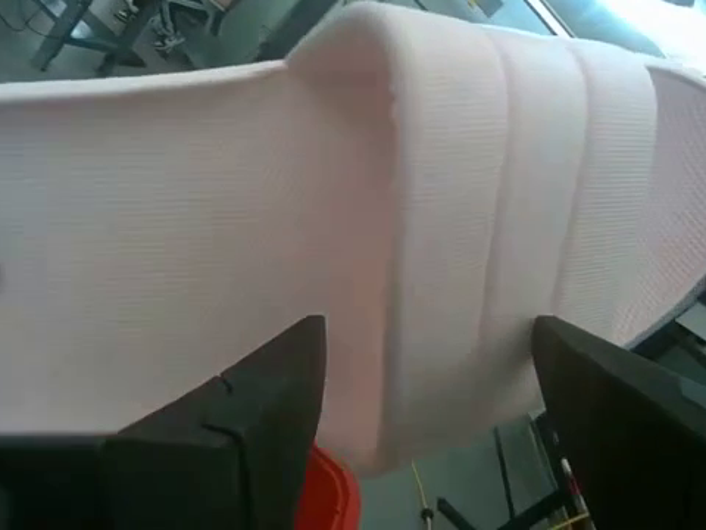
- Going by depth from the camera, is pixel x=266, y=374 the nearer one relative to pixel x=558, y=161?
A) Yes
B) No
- A)
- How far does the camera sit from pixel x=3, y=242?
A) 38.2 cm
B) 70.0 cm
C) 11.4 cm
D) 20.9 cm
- C)
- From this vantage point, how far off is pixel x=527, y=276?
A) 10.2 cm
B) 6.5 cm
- A)
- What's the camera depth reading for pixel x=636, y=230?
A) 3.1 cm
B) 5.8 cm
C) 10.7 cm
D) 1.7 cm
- C)
